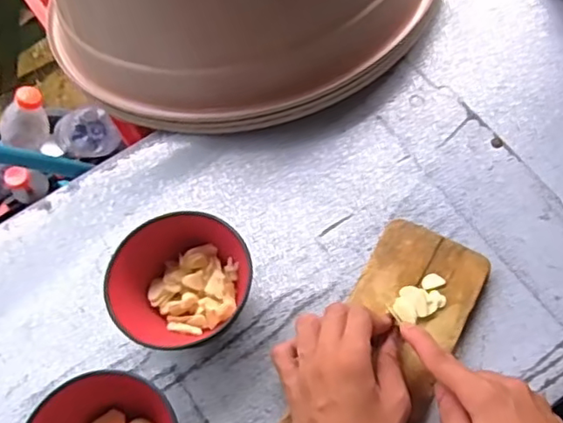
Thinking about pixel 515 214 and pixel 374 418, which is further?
pixel 515 214

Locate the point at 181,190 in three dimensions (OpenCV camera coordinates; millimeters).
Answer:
(-87, -17, 551)

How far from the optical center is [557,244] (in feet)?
1.569

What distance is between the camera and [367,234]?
0.508 meters

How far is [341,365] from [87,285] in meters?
0.243

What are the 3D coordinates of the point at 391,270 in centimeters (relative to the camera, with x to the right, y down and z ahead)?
(9.3, 5.0, 47.6)

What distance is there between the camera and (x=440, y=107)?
21.69 inches

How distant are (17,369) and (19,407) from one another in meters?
0.032

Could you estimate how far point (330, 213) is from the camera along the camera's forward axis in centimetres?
52.2

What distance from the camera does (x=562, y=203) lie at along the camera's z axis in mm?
495

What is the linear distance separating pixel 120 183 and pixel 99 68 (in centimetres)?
12.1

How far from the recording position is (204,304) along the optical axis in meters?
0.485

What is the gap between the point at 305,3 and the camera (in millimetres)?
548

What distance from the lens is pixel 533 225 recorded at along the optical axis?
48.8cm

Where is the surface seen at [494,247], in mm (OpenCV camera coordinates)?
(185, 32, 485)

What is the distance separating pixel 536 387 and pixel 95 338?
1.177 feet

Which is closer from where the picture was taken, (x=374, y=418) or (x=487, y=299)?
(x=374, y=418)

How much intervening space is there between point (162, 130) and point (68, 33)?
0.141m

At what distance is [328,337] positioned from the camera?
0.423 m

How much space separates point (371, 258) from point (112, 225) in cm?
23.1
